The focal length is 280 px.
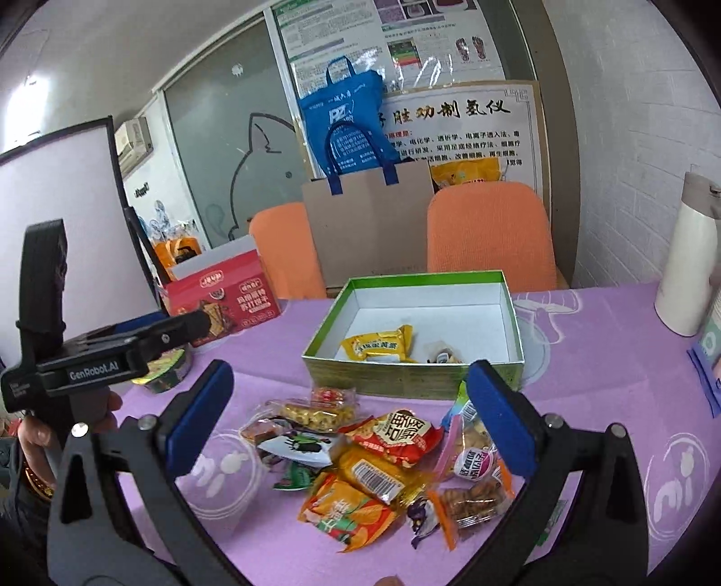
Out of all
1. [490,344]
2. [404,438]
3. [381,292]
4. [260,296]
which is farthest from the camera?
[260,296]

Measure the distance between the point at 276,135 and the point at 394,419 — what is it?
3.980ft

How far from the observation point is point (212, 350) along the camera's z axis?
0.533 metres

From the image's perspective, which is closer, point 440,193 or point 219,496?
point 219,496

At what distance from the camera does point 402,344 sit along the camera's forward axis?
14.50 inches

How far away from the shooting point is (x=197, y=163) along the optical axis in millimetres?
1303

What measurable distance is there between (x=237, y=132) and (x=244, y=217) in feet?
1.520

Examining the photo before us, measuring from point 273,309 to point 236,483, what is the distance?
38.1cm

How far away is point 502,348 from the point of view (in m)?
0.355

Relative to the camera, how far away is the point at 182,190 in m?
1.444

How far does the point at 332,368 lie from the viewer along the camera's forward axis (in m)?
0.345

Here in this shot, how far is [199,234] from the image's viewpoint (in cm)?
157.7

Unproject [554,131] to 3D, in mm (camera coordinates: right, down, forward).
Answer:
(735, -539, 669)

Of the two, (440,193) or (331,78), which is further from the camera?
(331,78)

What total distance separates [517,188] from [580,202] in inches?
18.38

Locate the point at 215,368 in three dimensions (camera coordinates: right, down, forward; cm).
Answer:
(-5.3, 3.4, 9.8)

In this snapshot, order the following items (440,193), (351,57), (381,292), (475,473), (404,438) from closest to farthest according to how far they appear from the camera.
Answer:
(475,473) < (404,438) < (381,292) < (440,193) < (351,57)

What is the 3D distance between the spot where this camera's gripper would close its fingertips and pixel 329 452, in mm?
161

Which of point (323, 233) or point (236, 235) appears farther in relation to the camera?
point (236, 235)

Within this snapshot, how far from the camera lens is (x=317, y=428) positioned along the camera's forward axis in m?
0.255

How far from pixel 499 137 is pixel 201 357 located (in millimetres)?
1115

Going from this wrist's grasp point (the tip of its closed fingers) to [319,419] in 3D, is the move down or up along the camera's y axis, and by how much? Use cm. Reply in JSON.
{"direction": "down", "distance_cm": 10.6}

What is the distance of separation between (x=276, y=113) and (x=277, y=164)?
245 mm

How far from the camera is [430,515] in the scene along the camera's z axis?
0.166 metres

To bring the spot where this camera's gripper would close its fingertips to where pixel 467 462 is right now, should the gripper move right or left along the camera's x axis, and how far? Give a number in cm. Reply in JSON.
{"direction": "right", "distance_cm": 10.8}

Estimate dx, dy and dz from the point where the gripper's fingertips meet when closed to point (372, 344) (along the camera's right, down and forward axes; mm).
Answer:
(34, 50, 254)

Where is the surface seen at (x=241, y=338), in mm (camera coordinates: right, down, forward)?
(-224, 117, 548)
